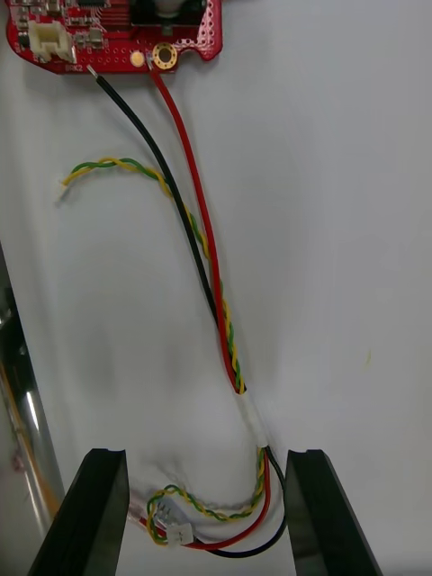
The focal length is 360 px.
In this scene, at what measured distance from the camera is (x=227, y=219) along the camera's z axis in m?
0.107

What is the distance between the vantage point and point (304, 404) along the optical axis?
0.125 m

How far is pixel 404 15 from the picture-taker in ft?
0.303

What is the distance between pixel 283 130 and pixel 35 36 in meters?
0.065

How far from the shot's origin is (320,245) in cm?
10.9

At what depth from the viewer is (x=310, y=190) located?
0.343 feet

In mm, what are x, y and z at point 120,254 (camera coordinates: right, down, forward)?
(-27, -10, 109)

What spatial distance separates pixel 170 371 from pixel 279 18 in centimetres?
10.8

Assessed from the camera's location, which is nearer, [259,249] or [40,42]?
[40,42]

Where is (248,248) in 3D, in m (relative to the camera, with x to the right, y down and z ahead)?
(0.012, -0.012, 0.109)

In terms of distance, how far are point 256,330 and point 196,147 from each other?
0.196 ft

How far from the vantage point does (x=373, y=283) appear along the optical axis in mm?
113

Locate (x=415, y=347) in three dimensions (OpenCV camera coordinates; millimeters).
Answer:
(70, 20, 120)

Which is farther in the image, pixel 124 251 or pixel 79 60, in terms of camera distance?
pixel 124 251

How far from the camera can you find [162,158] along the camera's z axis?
9.9 cm

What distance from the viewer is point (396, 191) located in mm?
105

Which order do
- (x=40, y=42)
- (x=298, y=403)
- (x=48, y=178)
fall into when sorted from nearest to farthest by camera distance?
(x=40, y=42)
(x=48, y=178)
(x=298, y=403)

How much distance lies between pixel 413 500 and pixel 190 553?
9.2 cm

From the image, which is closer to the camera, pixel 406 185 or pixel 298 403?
pixel 406 185

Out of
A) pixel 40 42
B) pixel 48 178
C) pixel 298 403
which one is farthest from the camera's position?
pixel 298 403

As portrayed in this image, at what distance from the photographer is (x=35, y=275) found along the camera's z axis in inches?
4.36

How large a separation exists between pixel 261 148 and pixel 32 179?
0.067m
